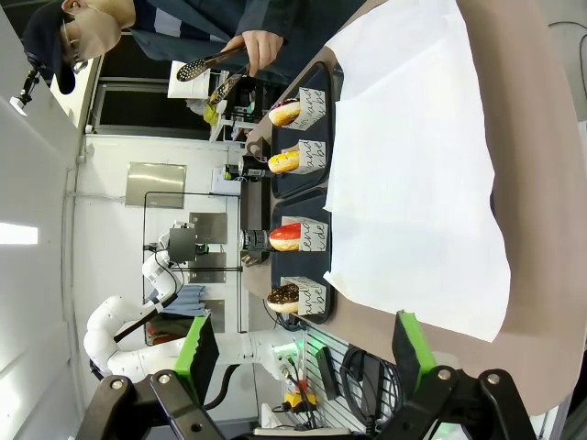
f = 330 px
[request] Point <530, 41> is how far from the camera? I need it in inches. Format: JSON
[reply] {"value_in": 9.0}
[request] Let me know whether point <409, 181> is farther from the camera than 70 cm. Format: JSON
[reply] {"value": false}
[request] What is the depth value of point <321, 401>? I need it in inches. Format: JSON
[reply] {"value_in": 36.7}
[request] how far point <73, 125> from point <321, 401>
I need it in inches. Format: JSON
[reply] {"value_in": 127.2}
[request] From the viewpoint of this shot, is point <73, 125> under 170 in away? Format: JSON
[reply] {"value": true}
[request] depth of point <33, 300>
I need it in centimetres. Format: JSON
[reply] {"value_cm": 207.5}
